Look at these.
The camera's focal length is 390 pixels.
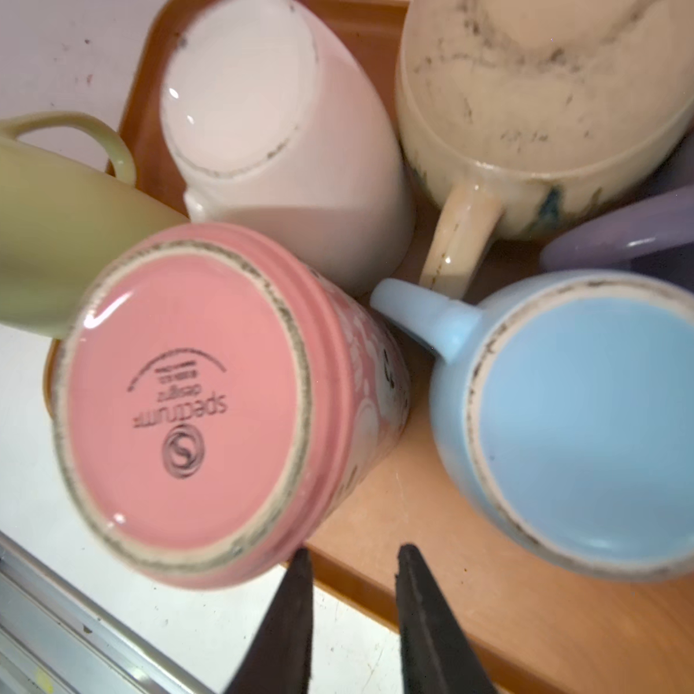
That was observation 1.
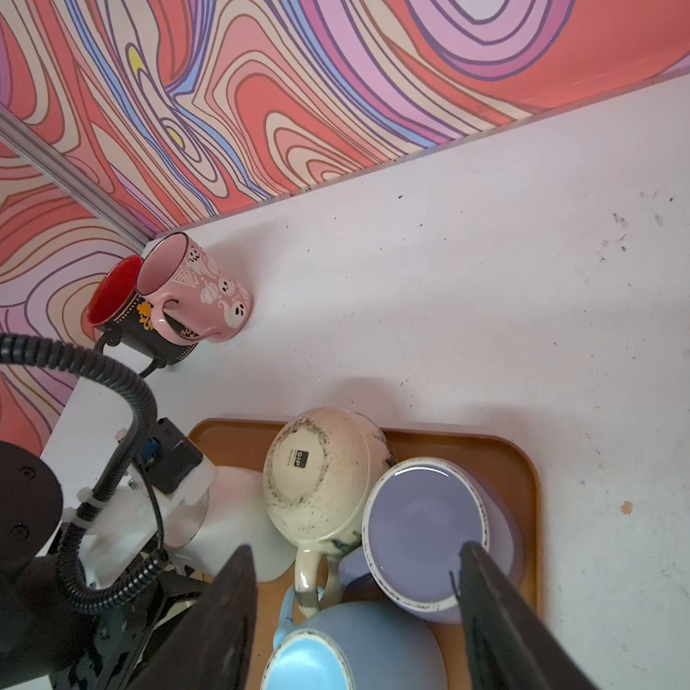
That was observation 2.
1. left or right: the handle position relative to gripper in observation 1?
right
